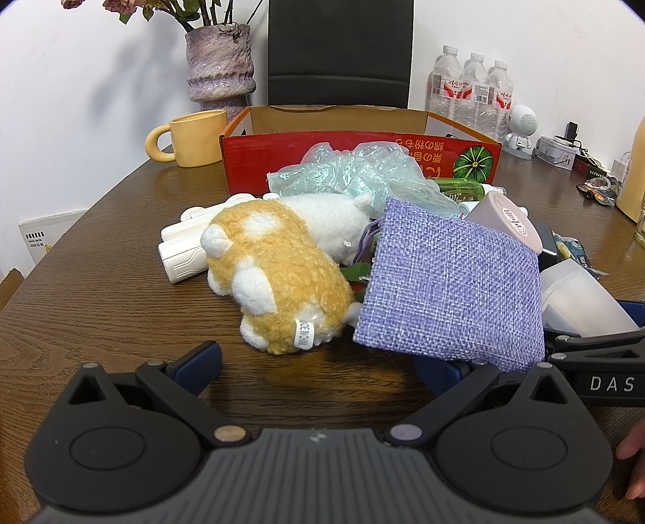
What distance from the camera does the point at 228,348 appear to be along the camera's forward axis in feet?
0.523

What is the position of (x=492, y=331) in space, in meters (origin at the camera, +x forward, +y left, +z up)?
(0.104, -0.068, -0.023)

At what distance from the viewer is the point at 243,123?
384 mm

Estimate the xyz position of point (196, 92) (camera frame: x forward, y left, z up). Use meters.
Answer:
(0.440, 0.221, 0.322)

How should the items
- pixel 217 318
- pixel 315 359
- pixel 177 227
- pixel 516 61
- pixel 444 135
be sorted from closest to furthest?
pixel 315 359, pixel 217 318, pixel 177 227, pixel 444 135, pixel 516 61

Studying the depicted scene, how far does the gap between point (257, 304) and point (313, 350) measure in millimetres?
51

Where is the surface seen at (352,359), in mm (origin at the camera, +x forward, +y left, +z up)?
(155, -17, -46)

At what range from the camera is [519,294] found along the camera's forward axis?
11.3 centimetres

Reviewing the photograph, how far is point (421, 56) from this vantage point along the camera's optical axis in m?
0.501

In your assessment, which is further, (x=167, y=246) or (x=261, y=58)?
(x=261, y=58)

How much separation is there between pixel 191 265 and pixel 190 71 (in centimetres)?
44.5

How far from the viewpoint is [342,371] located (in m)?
0.150

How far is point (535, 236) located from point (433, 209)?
0.268ft

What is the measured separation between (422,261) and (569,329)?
11.2 centimetres

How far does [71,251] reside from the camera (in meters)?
0.240

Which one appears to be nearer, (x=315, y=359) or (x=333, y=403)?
(x=333, y=403)

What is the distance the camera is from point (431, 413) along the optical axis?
0.216ft

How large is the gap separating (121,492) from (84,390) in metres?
0.050

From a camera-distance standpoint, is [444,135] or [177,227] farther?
[444,135]

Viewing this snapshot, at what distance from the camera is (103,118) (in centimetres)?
53.2

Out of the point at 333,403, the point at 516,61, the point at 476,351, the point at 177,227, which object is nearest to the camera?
the point at 476,351

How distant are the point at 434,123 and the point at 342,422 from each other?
50.5cm

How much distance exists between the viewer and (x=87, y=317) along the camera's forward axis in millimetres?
171
